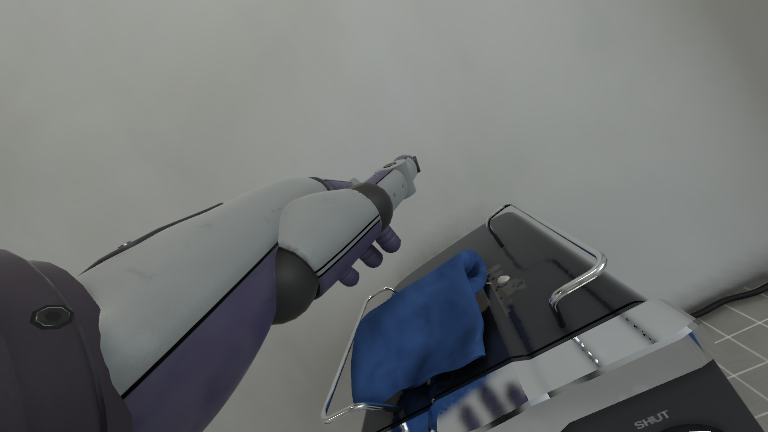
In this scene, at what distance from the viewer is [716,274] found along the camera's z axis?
1.238ft

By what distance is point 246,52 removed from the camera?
0.390 metres

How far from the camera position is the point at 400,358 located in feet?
0.612

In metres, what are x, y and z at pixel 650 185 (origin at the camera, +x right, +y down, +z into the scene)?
(0.354, -0.041, 0.363)

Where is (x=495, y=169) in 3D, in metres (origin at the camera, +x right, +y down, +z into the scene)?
(0.156, -0.065, 0.383)

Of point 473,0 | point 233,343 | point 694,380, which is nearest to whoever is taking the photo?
point 233,343

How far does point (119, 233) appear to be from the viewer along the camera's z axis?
485mm

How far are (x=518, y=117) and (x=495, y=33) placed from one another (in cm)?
10.9

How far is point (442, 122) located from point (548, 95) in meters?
0.137

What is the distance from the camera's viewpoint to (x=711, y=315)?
1.215ft

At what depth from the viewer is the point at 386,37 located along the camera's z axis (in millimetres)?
364

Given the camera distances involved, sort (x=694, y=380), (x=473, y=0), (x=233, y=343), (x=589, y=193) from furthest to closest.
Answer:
1. (x=589, y=193)
2. (x=473, y=0)
3. (x=694, y=380)
4. (x=233, y=343)

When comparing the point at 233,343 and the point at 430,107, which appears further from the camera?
the point at 430,107

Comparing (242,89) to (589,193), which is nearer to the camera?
(589,193)

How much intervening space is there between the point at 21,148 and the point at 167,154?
0.918 feet

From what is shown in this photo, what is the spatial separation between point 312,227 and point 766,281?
0.601 metres

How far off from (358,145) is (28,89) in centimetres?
55.4

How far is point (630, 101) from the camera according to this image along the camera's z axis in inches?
13.59

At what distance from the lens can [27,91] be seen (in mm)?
447

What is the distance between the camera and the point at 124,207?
0.472 metres

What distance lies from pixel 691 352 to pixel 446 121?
1.075 feet

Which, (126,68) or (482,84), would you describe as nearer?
(482,84)

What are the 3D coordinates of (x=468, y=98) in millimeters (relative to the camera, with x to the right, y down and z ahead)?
(114, -158, 368)
